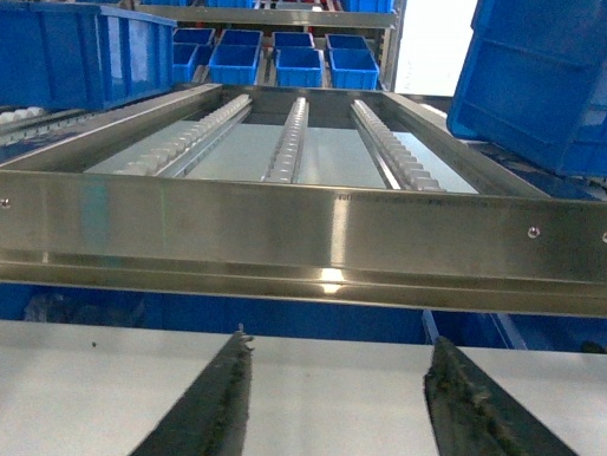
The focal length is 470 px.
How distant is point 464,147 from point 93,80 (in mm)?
644

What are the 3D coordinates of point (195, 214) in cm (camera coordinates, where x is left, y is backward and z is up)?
(8.3, -36.0, 1.0)

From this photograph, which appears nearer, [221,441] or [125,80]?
[221,441]

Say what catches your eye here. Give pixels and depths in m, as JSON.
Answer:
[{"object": "blue bin", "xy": [580, 54], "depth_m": 0.420}]

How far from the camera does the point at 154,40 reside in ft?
3.495

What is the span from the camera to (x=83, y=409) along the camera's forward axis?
37.5 centimetres

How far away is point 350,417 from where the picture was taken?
383mm

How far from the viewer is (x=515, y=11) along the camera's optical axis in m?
0.495

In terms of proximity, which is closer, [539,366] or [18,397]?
[18,397]

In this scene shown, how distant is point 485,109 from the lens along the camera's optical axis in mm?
548

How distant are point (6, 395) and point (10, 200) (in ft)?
0.544

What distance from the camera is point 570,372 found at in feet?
1.459

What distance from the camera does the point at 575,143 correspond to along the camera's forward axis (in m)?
0.439

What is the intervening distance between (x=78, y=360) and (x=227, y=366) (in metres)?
0.397

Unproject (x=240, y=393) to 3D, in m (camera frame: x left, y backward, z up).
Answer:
(0.012, -0.088, -0.032)

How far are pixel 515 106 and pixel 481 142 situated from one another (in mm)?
87

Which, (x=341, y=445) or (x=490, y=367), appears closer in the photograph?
(x=341, y=445)

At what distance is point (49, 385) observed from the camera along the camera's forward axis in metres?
0.393
